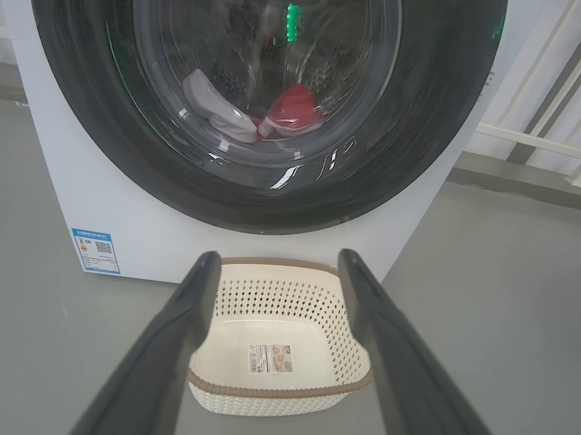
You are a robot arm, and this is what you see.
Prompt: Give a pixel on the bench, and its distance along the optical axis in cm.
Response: I'd need a view that shows the bench, and this one doesn't.

